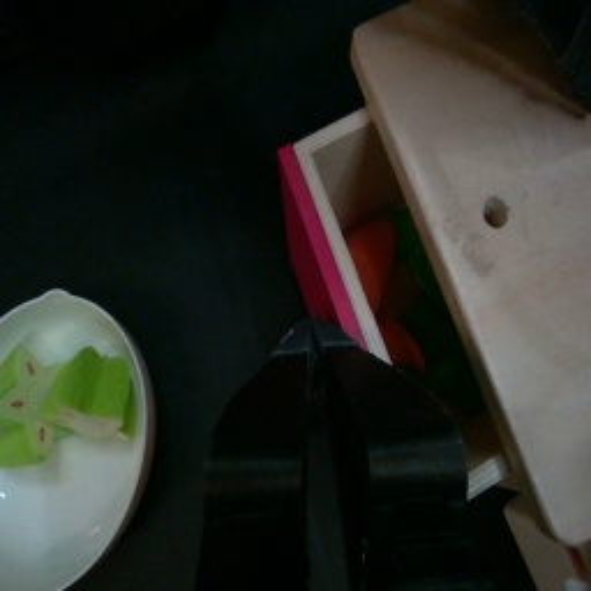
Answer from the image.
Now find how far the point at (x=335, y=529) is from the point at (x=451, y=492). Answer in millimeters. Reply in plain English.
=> ~144 mm
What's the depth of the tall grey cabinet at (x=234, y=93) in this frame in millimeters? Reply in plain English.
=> I don't see the tall grey cabinet anywhere in the frame.
